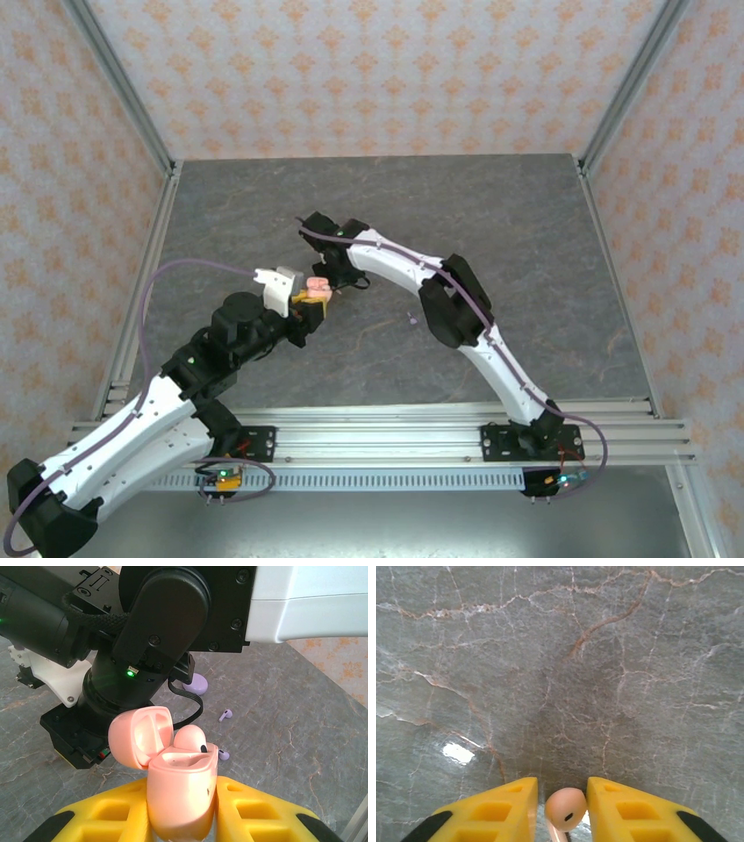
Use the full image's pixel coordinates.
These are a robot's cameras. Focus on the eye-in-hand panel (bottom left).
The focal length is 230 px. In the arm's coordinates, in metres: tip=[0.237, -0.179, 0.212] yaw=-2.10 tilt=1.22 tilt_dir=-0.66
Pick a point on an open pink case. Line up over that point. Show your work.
Open pink case: pixel (178, 804)
Spot straight below the gripper: (184, 788)
Error right in the image ≈ -0.009 m
Error up in the image ≈ -0.014 m
Image right, in the arm's axes = (cos(yaw), sin(yaw)) = (cos(-2.10), sin(-2.10)) = (-0.505, -0.863)
Image up, in the arm's axes = (-sin(yaw), cos(yaw)) = (0.863, -0.505)
Move = error right × image right + error up × image up = -0.009 × (-0.505, -0.863) + (-0.014) × (0.863, -0.505) = (-0.008, 0.015) m
New position = tip + move = (0.237, -0.179) + (-0.008, 0.015) = (0.229, -0.164) m
Length of the move = √((-0.008)² + 0.015²) = 0.017 m
Lined up already (within 0.02 m)? 0.017 < 0.02, so yes
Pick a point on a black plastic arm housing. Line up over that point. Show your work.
Black plastic arm housing: pixel (100, 589)
Spot straight below the gripper: (184, 788)
Error right in the image ≈ -0.060 m
Error up in the image ≈ 0.104 m
Image right, in the arm's axes = (cos(yaw), sin(yaw)) = (cos(-2.10), sin(-2.10)) = (-0.505, -0.863)
Image up, in the arm's axes = (-sin(yaw), cos(yaw)) = (0.863, -0.505)
Move = error right × image right + error up × image up = -0.060 × (-0.505, -0.863) + 0.104 × (0.863, -0.505) = (0.120, -0.001) m
New position = tip + move = (0.237, -0.179) + (0.120, -0.001) = (0.357, -0.180) m
Length of the move = √(0.120² + (-0.001)²) = 0.120 m
Lined up already (within 0.02 m)? 0.120 ≥ 0.02, so no
